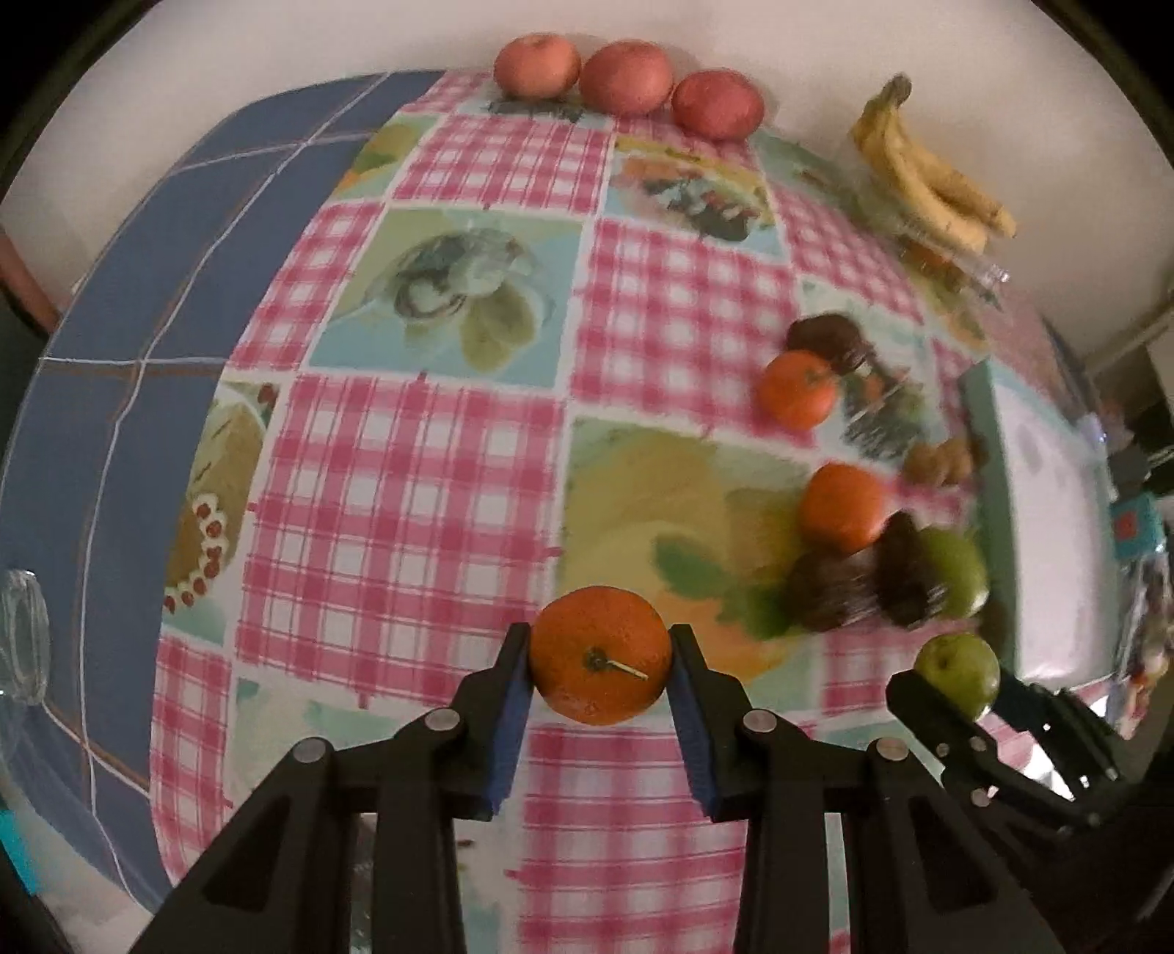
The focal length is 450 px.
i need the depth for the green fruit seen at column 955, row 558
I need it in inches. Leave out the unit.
6.6
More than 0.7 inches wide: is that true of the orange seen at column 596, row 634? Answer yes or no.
Yes.
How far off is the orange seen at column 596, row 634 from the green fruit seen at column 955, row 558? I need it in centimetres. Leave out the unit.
19.0
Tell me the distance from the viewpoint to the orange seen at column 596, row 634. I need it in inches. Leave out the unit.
3.8
